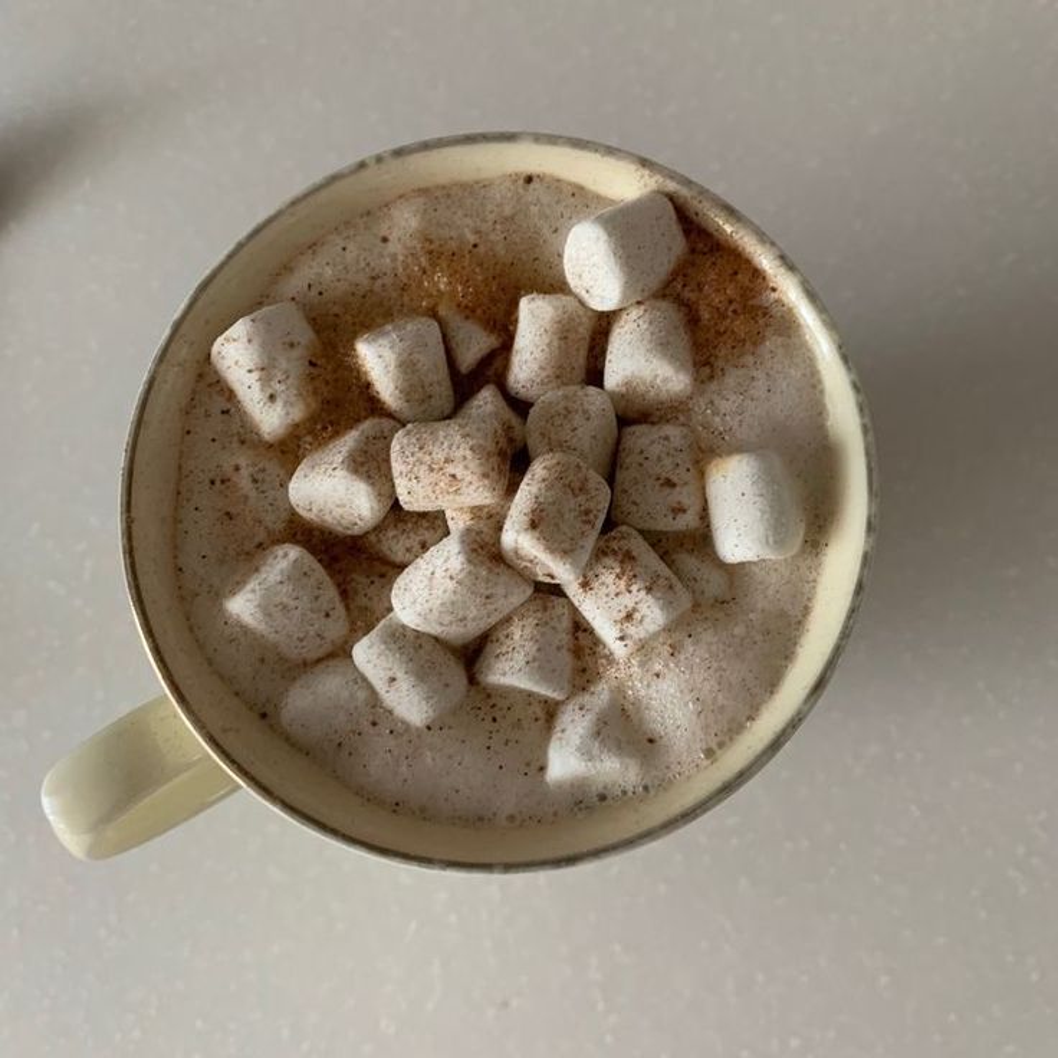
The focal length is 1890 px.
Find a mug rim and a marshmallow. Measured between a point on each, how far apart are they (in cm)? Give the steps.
Mug rim: pixel (702, 804), depth ≈ 21.9 cm
Marshmallow: pixel (269, 367), depth ≈ 22.9 cm
Gap in the image plane ≈ 7.3 cm
Depth gap = 22.9 - 21.9 = 1.0 cm
Total distance = √(gap in the image plane² + depth gap²) = √(7.3² + 1.0²) = 7.4 cm
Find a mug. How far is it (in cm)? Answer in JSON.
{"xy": [266, 765], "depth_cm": 22.7}
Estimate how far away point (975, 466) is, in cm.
26.2
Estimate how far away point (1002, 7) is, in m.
0.27
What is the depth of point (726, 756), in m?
0.23
